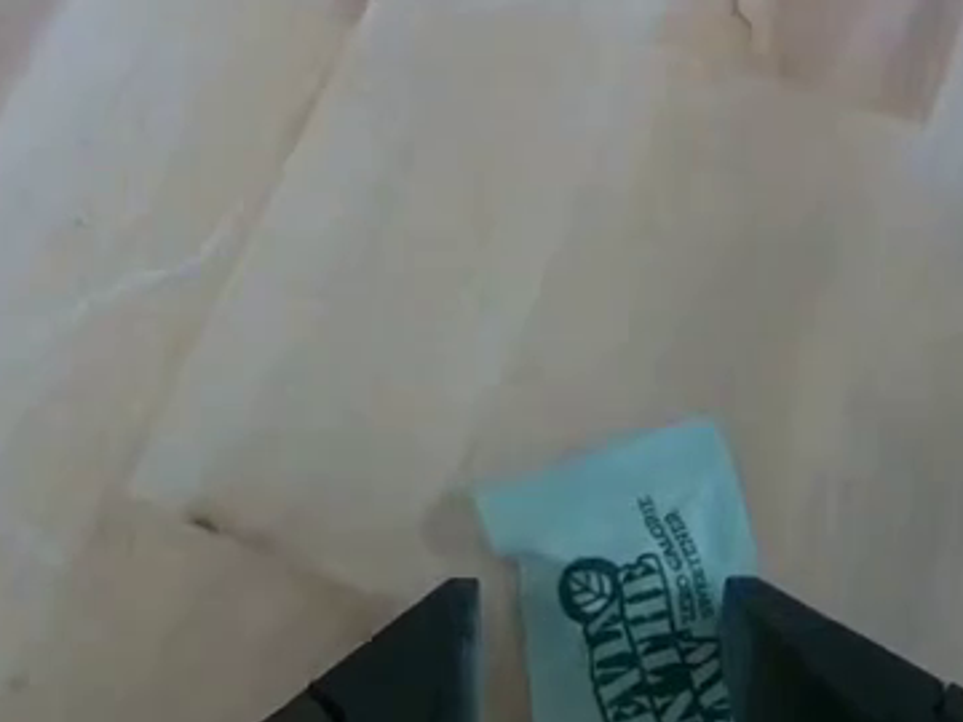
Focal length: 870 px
<question>up or down, end-effector frame, gripper line to the green-and-white Stevia packet, how far</question>
<answer>12 millimetres up</answer>
